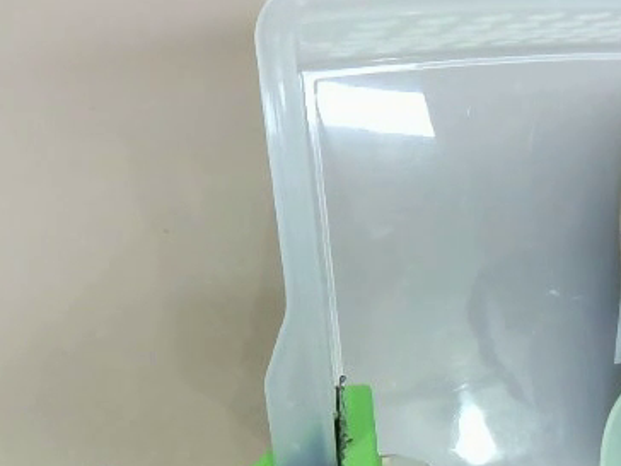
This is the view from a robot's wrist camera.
Which is at less depth: the spot at x=101, y=133 or the spot at x=568, y=132?
the spot at x=568, y=132
Which is at less depth: the spot at x=198, y=16 or the spot at x=137, y=364?
the spot at x=198, y=16
Which is at less depth: the spot at x=466, y=70 or the spot at x=227, y=407?
the spot at x=466, y=70
